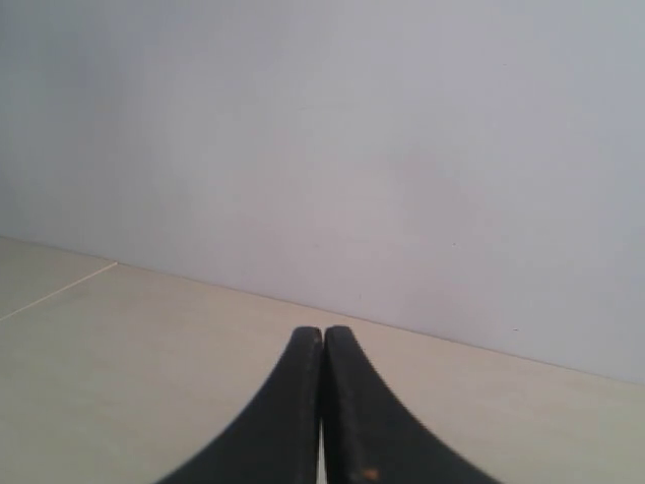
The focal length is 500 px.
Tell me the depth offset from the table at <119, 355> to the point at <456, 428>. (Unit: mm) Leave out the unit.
-104
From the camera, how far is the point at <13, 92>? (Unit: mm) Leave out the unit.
895
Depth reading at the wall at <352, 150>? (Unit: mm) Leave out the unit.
671
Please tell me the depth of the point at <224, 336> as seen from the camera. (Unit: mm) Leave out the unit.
740
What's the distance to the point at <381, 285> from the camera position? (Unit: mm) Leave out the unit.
753
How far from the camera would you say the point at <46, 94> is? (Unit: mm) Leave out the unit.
863
